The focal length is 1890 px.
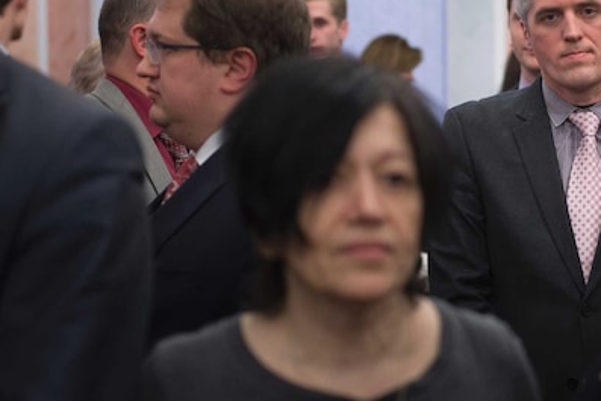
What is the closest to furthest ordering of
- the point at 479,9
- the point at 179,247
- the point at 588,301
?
the point at 179,247 < the point at 588,301 < the point at 479,9

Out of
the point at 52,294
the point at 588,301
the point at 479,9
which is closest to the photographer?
the point at 52,294

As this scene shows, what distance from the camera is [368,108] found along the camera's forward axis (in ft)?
7.03

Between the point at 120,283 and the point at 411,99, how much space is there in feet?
1.30

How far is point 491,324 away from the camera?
7.56ft

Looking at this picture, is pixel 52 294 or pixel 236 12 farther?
pixel 236 12

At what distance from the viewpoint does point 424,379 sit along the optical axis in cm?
219

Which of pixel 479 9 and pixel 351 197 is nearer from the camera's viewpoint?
pixel 351 197

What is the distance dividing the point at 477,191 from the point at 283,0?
3.68ft

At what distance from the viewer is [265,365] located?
217 cm

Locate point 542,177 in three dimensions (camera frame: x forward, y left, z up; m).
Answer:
(4.07, -0.52, 0.05)

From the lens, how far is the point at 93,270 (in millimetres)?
2101

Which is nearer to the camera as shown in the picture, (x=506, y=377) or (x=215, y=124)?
(x=506, y=377)

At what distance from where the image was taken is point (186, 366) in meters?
2.20

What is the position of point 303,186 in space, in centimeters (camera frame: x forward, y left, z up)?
(211, 0, 2)

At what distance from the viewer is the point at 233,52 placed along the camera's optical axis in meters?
3.10

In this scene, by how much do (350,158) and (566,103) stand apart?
2.16 meters

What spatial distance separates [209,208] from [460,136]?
142cm

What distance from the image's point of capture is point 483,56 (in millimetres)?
7939

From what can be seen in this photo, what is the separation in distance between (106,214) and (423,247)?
0.39m

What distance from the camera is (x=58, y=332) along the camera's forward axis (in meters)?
2.09

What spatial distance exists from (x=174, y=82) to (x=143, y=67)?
1.22ft

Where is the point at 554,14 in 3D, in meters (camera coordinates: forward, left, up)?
(4.29, -0.58, 0.42)
